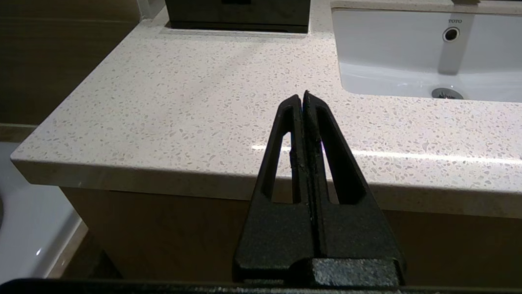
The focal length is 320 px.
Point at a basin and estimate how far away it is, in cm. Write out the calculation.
Pixel: (500, 55)
Endpoints: (459, 92), (462, 13)
Apparent size = sqrt((462 - 459)^2 + (92 - 13)^2) = 79 px
Physical size ≈ 15.0 cm
Distance = focal length * physical size / apparent size = 320 * 15.0 / 79 = 60.8 cm
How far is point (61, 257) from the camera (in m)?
0.484
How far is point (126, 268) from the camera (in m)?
0.467
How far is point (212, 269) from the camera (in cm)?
43.9
